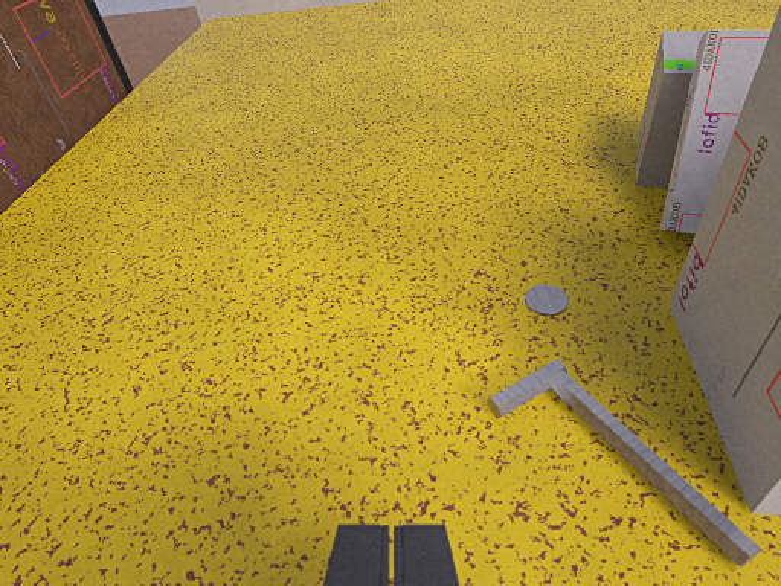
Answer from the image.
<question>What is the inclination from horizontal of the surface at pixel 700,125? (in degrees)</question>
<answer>57 degrees</answer>
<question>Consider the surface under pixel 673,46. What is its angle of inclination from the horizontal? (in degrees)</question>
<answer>0 degrees</answer>
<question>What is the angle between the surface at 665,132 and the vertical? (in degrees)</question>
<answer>0 degrees</answer>
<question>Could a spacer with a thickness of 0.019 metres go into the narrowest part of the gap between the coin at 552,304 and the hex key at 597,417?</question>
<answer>yes</answer>
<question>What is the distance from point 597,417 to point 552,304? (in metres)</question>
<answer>0.060 metres</answer>
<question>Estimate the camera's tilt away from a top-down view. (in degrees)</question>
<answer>48 degrees</answer>
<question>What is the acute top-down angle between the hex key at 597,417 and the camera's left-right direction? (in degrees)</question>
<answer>60 degrees</answer>
